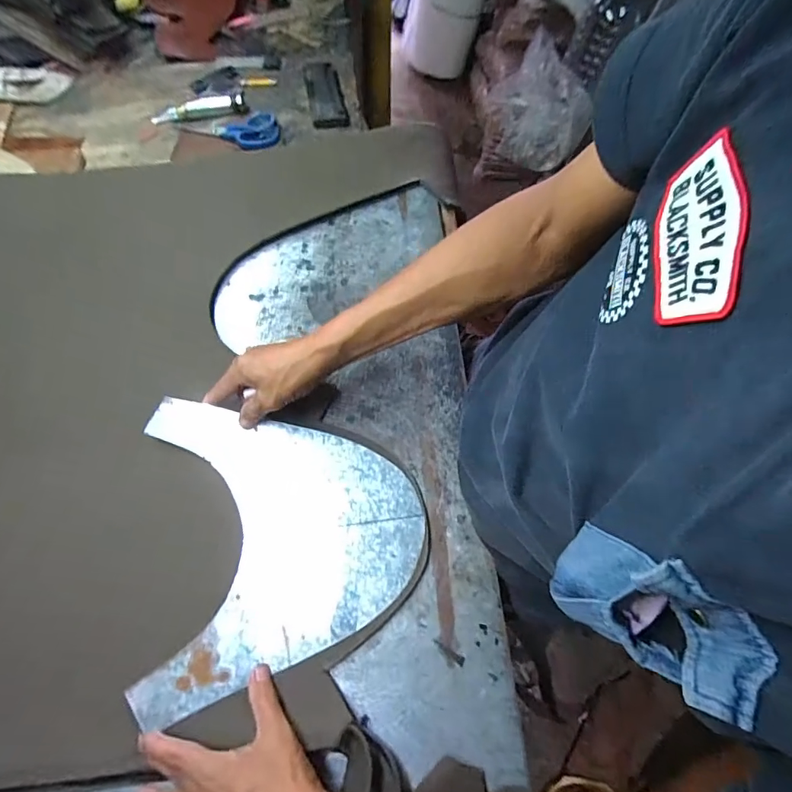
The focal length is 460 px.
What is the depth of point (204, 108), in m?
0.718
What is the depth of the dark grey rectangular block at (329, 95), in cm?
74.2
